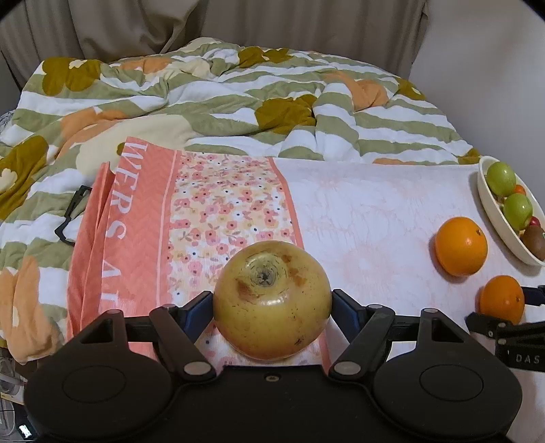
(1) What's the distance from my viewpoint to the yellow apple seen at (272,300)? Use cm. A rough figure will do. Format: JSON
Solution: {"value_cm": 12}
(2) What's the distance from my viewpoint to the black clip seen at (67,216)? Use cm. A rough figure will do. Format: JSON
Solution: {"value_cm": 41}
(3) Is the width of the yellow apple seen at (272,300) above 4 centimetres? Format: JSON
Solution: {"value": true}
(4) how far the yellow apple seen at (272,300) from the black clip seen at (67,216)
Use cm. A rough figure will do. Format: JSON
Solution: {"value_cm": 53}
